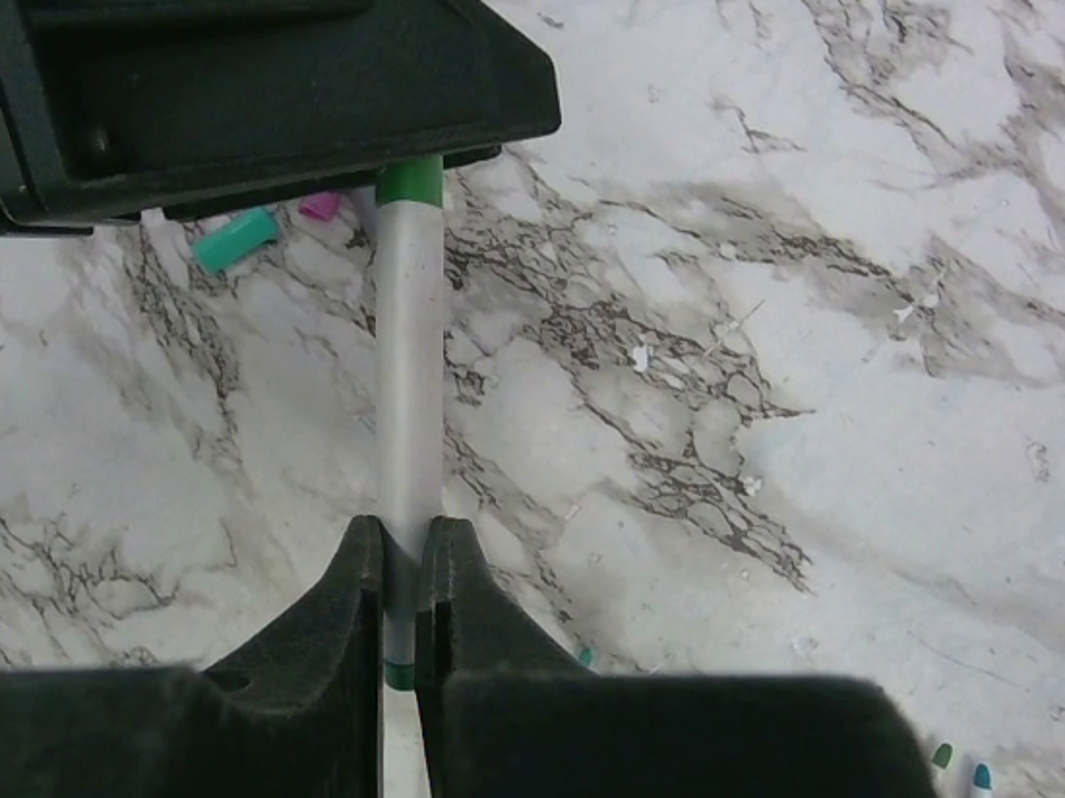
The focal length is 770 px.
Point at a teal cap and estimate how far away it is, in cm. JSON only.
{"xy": [254, 229], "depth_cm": 27.3}
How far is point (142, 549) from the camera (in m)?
0.276
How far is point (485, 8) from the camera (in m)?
0.123
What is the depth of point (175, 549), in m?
0.274
